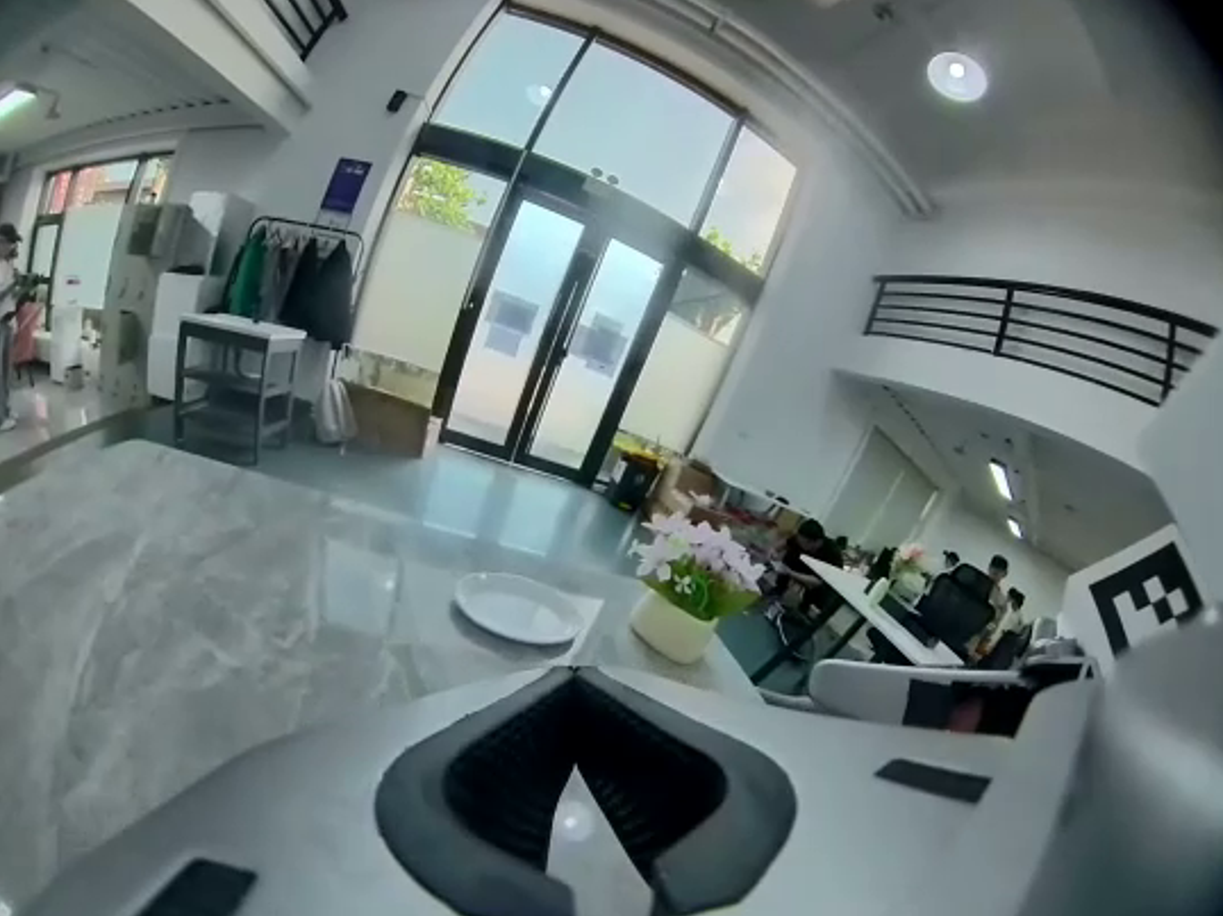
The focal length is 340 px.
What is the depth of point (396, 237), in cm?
228.2
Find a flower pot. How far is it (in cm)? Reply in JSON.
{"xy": [683, 637], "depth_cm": 46.0}
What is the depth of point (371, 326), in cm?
253.8
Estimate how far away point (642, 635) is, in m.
0.491
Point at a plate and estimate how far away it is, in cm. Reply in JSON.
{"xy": [517, 610], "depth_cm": 45.7}
